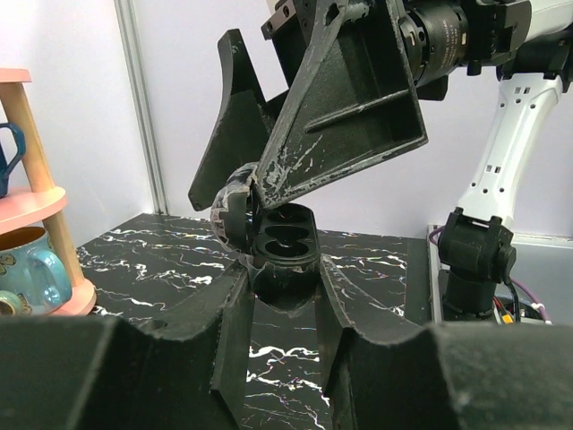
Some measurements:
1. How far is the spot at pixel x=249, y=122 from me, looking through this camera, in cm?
Looks like 23.1 centimeters.
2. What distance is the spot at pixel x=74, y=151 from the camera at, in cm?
About 75.8 centimeters from the camera.
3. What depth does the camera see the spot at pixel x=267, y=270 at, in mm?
It's 112 millimeters away.
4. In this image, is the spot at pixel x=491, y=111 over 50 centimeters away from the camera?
yep
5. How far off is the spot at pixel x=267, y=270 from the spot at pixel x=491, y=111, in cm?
It's about 73.6 centimeters.
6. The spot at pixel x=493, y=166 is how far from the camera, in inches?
The spot at pixel x=493, y=166 sits about 17.3 inches away.
